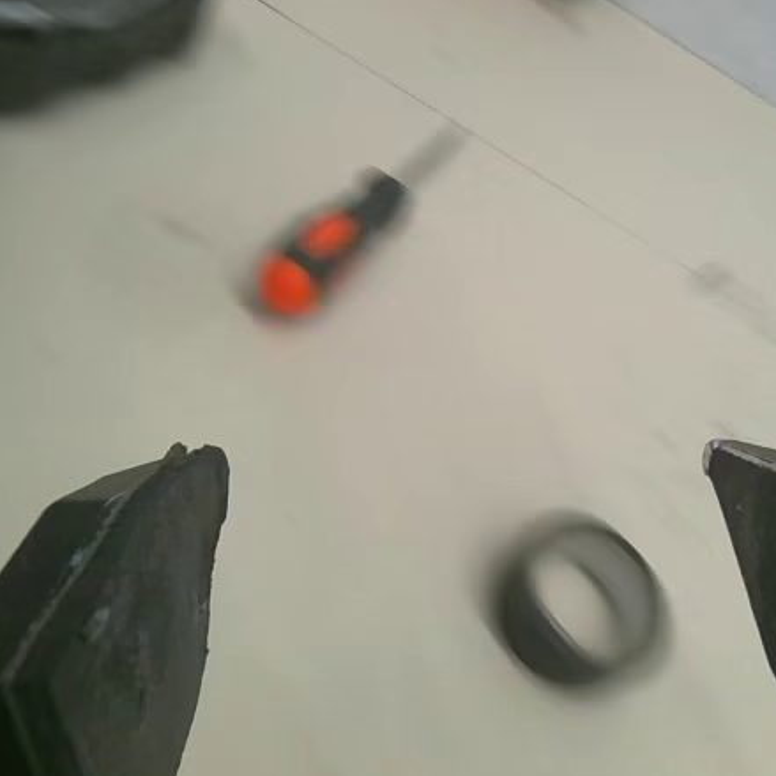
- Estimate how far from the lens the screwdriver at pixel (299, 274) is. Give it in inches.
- Depth: 9.4 in.
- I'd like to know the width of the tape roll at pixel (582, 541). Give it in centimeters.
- Approximately 4.8 cm.
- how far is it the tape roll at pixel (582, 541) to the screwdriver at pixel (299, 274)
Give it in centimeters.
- 13.0 cm
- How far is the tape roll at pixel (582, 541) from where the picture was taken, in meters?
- 0.224 m or so.
